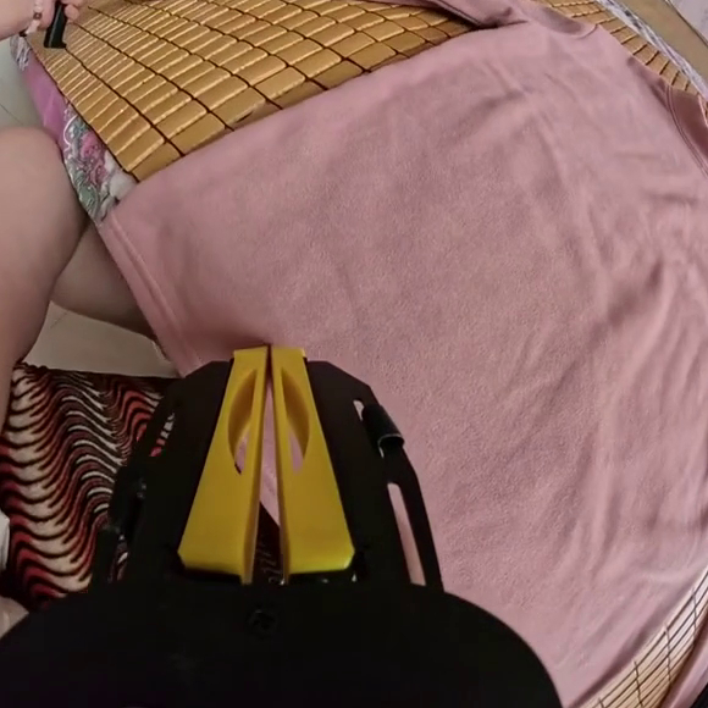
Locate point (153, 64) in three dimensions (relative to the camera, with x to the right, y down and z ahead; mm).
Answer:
(-182, -301, 231)

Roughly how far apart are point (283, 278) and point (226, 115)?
15.8cm

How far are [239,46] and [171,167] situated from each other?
17.3 centimetres

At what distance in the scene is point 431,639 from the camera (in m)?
0.044

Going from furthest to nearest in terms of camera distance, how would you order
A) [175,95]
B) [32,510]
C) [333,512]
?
[175,95]
[32,510]
[333,512]

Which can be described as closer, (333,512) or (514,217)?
(333,512)

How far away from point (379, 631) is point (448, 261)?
7.39 inches

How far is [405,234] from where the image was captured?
0.198m

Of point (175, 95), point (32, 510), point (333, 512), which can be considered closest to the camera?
point (333, 512)

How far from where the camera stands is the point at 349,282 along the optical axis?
0.627 feet

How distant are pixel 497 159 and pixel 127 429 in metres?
0.377

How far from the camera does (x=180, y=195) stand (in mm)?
191

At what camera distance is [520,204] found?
20.9 centimetres

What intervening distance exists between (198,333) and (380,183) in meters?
0.147

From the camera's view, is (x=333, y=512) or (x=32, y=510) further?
(x=32, y=510)

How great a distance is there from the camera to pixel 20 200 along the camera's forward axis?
18.6 cm

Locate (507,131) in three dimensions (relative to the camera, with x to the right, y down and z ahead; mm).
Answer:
(124, -162, 219)

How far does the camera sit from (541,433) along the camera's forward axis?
0.612 feet

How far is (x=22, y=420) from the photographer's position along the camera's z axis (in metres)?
0.181

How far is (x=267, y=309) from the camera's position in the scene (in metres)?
0.188

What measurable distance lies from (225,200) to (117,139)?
146 mm

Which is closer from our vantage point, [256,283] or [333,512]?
[333,512]

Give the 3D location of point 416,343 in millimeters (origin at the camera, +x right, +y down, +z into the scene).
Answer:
(34, -6, 189)
